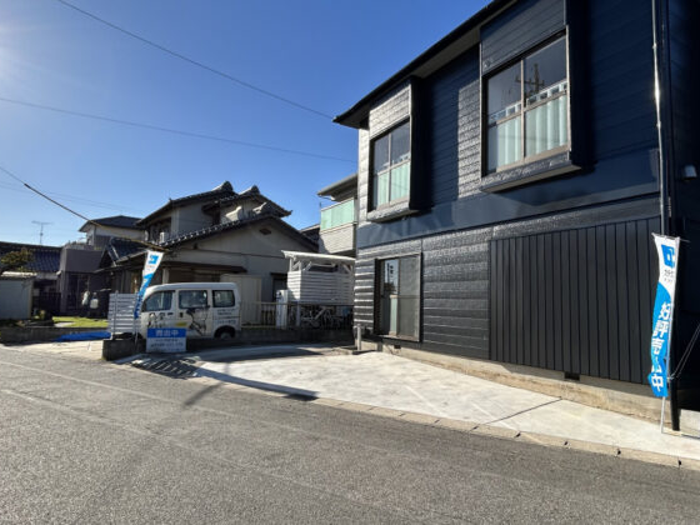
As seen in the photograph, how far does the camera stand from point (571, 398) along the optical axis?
626 centimetres

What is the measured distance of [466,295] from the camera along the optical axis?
27.1 ft

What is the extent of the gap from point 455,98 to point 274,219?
13.4m

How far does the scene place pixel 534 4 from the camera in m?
7.23

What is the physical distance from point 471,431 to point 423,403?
127 centimetres

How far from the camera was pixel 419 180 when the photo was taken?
9.63 meters

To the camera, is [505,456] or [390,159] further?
[390,159]

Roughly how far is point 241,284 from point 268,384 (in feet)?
41.2

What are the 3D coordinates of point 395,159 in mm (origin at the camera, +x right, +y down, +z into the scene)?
(1120, -2512, 10664)

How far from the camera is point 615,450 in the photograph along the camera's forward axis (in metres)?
4.40

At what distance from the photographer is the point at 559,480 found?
362 cm

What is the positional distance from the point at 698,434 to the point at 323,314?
10785 millimetres

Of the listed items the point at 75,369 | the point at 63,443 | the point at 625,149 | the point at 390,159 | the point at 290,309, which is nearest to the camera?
the point at 63,443

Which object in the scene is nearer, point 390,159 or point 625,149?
point 625,149

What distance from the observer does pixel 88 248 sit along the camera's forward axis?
2961 centimetres

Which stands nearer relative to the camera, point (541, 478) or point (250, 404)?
point (541, 478)

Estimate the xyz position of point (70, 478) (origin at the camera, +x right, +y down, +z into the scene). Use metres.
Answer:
(-2.15, 1.67, 3.46)

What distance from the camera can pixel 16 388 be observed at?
7.08 meters

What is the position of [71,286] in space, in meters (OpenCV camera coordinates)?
(-16.83, 1.49, 27.18)

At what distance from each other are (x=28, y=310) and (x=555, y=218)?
79.2 feet

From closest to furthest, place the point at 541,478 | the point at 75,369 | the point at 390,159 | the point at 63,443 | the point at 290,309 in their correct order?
the point at 541,478 < the point at 63,443 < the point at 75,369 < the point at 390,159 < the point at 290,309

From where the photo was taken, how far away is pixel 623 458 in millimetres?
4213

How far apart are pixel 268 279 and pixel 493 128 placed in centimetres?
1475
